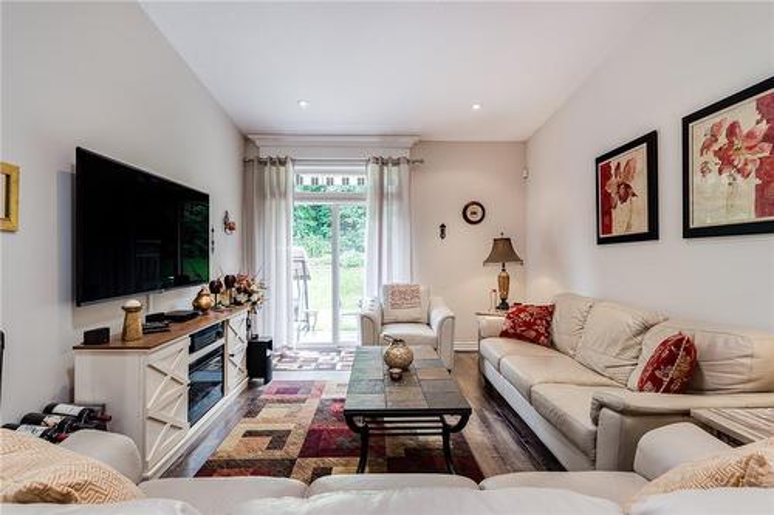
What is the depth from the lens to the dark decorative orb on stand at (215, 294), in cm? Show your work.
Opposite edges: (216, 278), (215, 308)
Actual size parallel to the image plane ~ 27.5 cm
Apparent size = sqrt((216 - 215)**2 + (308 - 278)**2) = 30 px
Focal length ~ 390 px
Distance = focal length * actual size / apparent size = 390 * 27.5 / 30 = 357.5 cm
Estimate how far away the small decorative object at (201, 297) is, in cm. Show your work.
Opposite edges: (207, 288), (195, 309)
Actual size parallel to the image plane ~ 20.2 cm
Apparent size = sqrt((207 - 195)**2 + (309 - 288)**2) = 24 px
Distance = focal length * actual size / apparent size = 390 * 20.2 / 24 = 328.2 cm
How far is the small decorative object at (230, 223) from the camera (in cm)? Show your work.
Opposite edges: (228, 210), (230, 234)
Actual size parallel to the image plane ~ 27.1 cm
Apparent size = sqrt((230 - 228)**2 + (234 - 210)**2) = 24 px
Distance = focal length * actual size / apparent size = 390 * 27.1 / 24 = 440.4 cm
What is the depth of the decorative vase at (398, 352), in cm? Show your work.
Opposite edges: (398, 337), (398, 369)
Actual size parallel to the image plane ~ 20.4 cm
Apparent size = 369 - 337 = 32 px
Distance = focal length * actual size / apparent size = 390 * 20.4 / 32 = 248.6 cm
